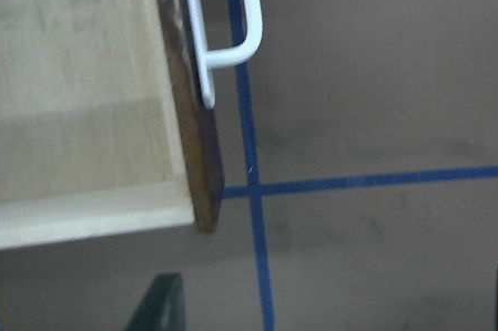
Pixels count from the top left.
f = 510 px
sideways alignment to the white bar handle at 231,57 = Left by 4.5 centimetres
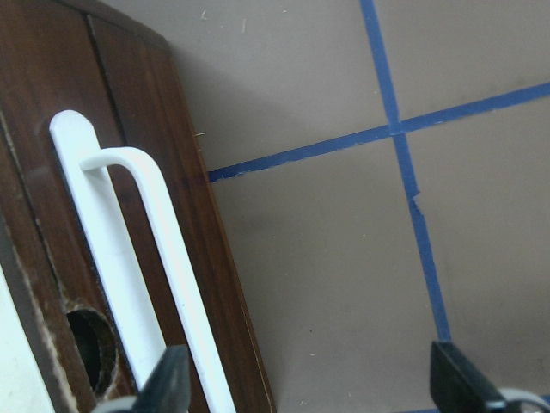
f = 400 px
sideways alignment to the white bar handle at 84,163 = Left by 9.8 centimetres
